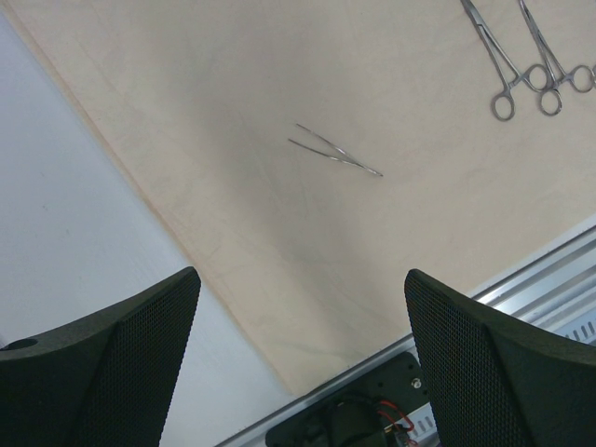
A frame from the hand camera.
(1) Does the tan cloth sheet at 193,90 sit on the left-hand side of the gripper in this picture?
Options: No | Yes
Solution: Yes
(2) Question for the scene: gripper goes 40 cm ahead in its facing direction — is the tan cloth sheet at 193,90 still beyond it?
Options: No | Yes
Solution: No
